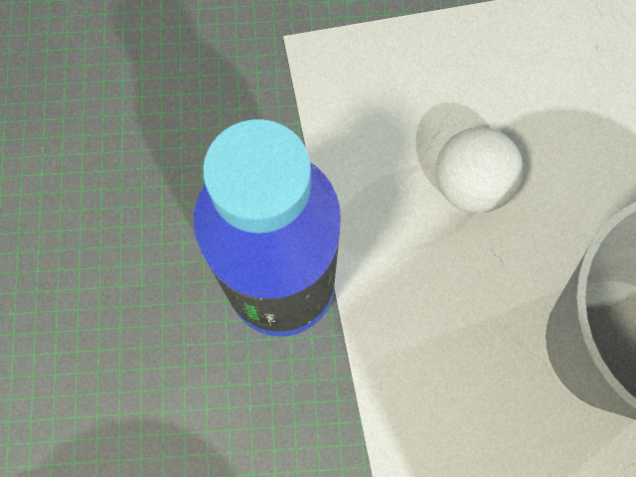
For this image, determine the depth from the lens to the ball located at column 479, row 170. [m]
approx. 0.325 meters
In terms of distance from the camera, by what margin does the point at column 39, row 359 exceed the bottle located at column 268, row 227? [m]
approx. 0.128 meters
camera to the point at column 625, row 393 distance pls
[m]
approx. 0.254 meters
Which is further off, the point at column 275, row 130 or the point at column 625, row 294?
the point at column 625, row 294
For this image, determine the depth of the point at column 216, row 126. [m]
approx. 0.373 meters
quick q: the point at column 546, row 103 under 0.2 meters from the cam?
no
